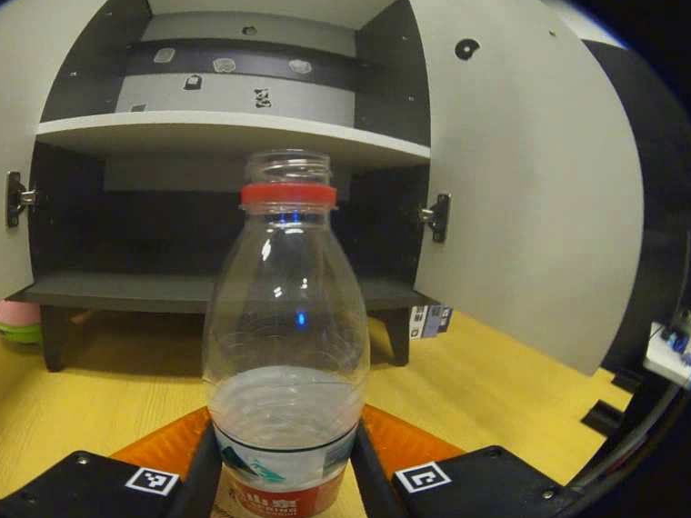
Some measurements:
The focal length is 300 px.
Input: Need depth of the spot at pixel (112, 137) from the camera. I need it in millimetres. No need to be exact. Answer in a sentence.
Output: Relative to the camera, the spot at pixel (112, 137) sits at a depth of 227 mm.
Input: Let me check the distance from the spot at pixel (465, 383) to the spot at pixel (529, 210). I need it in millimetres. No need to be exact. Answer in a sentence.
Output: The spot at pixel (465, 383) and the spot at pixel (529, 210) are 304 mm apart.
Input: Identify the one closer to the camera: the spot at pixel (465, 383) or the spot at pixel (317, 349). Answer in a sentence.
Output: Comparing the spot at pixel (465, 383) and the spot at pixel (317, 349), the smaller distance from the camera belongs to the spot at pixel (317, 349).
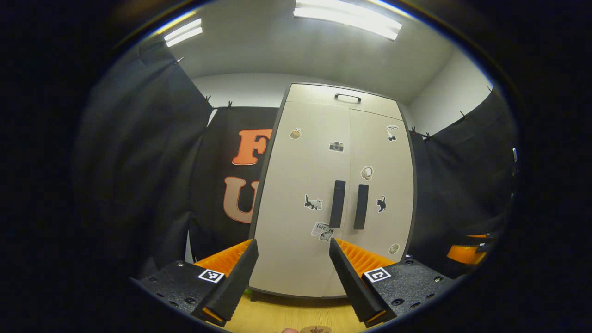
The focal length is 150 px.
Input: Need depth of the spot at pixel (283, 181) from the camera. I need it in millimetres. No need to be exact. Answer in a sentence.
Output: Relative to the camera, the spot at pixel (283, 181) sits at a depth of 428 mm.
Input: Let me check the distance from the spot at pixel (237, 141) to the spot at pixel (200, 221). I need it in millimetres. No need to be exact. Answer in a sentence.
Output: The spot at pixel (237, 141) and the spot at pixel (200, 221) are 713 mm apart.
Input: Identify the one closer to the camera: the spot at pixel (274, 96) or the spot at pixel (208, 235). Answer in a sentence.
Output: Comparing the spot at pixel (274, 96) and the spot at pixel (208, 235), the smaller distance from the camera belongs to the spot at pixel (208, 235).
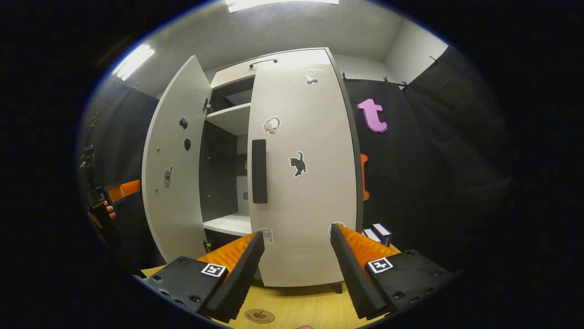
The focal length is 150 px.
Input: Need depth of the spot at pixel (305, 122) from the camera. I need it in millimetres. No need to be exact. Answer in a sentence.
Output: Relative to the camera, the spot at pixel (305, 122) sits at a depth of 322 mm.
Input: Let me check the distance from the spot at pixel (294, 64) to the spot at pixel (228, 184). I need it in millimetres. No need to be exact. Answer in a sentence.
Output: The spot at pixel (294, 64) and the spot at pixel (228, 184) are 667 mm apart.
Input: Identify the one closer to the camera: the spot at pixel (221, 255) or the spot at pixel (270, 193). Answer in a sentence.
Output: Comparing the spot at pixel (221, 255) and the spot at pixel (270, 193), the smaller distance from the camera belongs to the spot at pixel (221, 255).
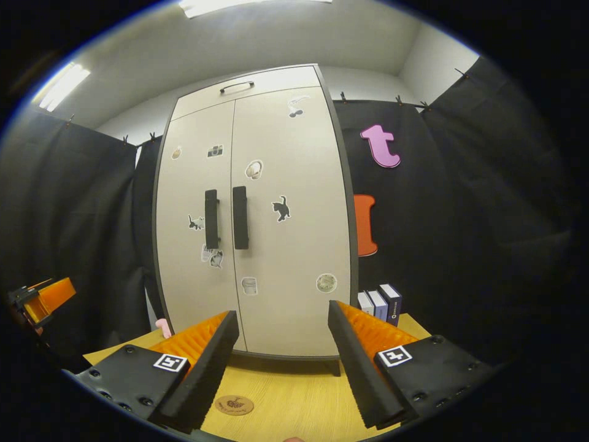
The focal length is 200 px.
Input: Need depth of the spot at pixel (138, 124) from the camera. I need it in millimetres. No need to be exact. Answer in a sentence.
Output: Relative to the camera, the spot at pixel (138, 124) sits at a depth of 1103 mm.
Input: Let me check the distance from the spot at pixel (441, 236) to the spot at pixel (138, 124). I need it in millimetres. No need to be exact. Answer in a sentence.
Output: The spot at pixel (441, 236) and the spot at pixel (138, 124) are 2387 mm apart.
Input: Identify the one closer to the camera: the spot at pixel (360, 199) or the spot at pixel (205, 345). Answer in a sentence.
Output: Comparing the spot at pixel (360, 199) and the spot at pixel (205, 345), the smaller distance from the camera belongs to the spot at pixel (205, 345).
